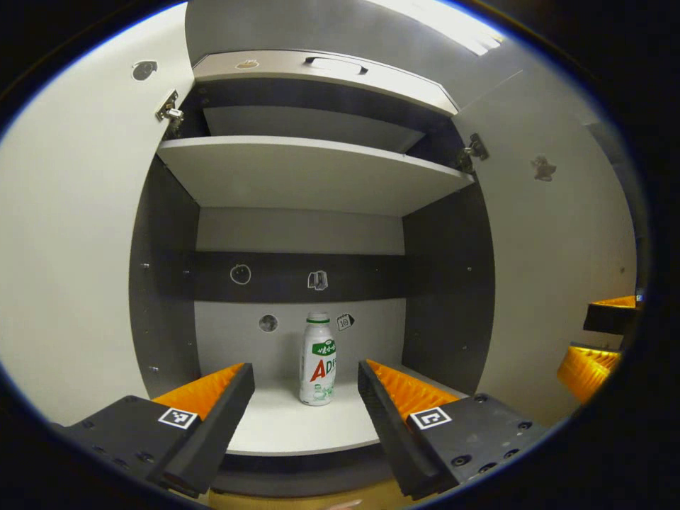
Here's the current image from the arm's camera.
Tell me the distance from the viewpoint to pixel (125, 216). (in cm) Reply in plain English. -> The estimated depth of pixel (125, 216) from the camera is 13.9cm.
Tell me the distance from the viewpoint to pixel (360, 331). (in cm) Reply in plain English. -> The estimated depth of pixel (360, 331) from the camera is 51.6cm.
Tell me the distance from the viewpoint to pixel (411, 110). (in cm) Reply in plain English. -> The estimated depth of pixel (411, 110) from the camera is 34.0cm.
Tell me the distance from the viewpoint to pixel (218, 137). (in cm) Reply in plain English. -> The estimated depth of pixel (218, 137) from the camera is 22.4cm.
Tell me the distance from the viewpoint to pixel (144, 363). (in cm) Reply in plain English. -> The estimated depth of pixel (144, 363) from the camera is 16.5cm.
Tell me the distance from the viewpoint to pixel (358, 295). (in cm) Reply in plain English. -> The estimated depth of pixel (358, 295) from the camera is 52.2cm.
